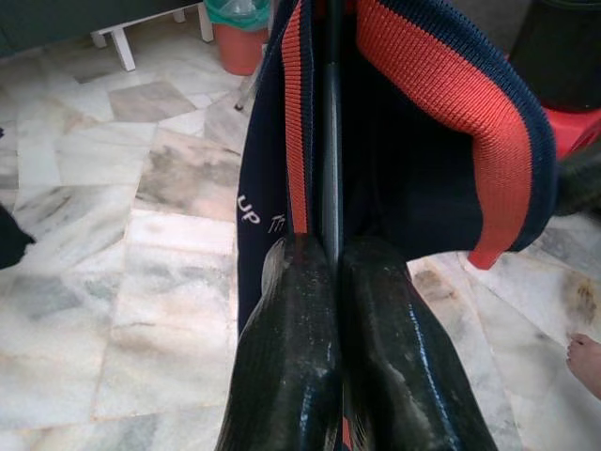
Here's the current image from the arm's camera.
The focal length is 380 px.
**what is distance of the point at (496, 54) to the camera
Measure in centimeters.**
About 8.1 cm from the camera.

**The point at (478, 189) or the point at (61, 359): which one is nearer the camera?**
Going with the point at (478, 189).

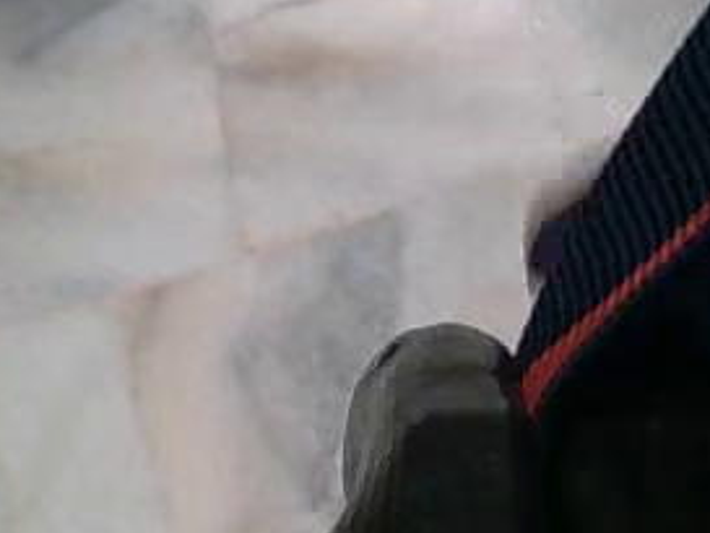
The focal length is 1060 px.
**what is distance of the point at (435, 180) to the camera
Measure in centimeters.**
About 79.4 cm from the camera.

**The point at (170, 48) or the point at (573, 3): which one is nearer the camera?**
Going with the point at (573, 3).

